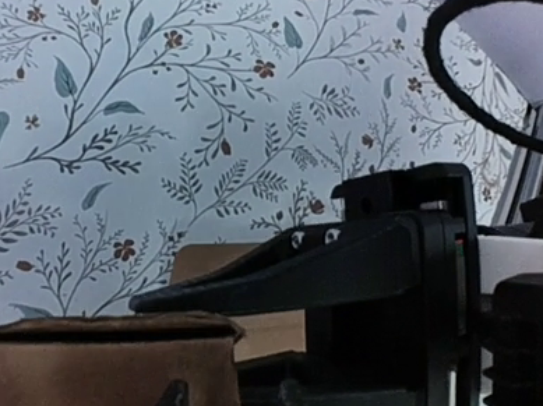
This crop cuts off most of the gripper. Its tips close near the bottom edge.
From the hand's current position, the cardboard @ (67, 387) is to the left.
